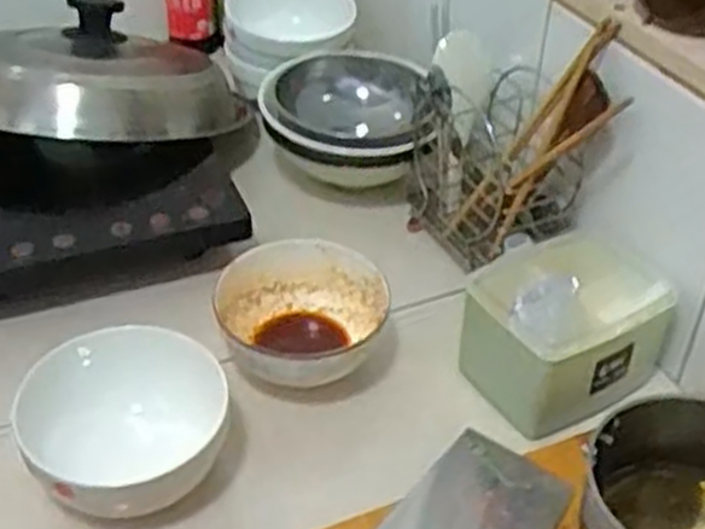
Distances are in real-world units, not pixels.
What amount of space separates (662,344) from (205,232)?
405 millimetres

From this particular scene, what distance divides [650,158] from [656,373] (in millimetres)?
180

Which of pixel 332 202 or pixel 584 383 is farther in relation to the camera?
pixel 332 202

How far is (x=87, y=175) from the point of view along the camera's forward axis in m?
0.924

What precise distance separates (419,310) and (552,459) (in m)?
0.205

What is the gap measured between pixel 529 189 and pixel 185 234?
0.310 metres

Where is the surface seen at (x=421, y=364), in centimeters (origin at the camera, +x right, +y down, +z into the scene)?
(5.8, 8.4, 80.2)

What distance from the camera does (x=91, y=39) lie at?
3.413 feet

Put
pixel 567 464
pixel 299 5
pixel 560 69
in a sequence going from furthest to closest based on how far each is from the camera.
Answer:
pixel 299 5 > pixel 560 69 > pixel 567 464

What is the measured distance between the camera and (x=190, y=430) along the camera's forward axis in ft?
2.402

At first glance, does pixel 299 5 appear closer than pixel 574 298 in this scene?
No

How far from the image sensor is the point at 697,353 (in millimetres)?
762

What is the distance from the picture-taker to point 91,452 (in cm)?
72.5

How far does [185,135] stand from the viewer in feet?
3.033

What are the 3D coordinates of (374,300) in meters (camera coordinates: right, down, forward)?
(0.019, 0.030, 0.814)

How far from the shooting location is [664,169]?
752mm

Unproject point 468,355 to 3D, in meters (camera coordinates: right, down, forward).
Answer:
(0.098, 0.076, 0.801)

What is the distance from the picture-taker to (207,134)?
959 millimetres

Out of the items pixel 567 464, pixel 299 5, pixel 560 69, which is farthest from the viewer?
pixel 299 5

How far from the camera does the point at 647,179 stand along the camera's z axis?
77.4 centimetres

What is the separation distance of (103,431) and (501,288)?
32.4cm

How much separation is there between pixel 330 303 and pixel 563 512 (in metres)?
0.269
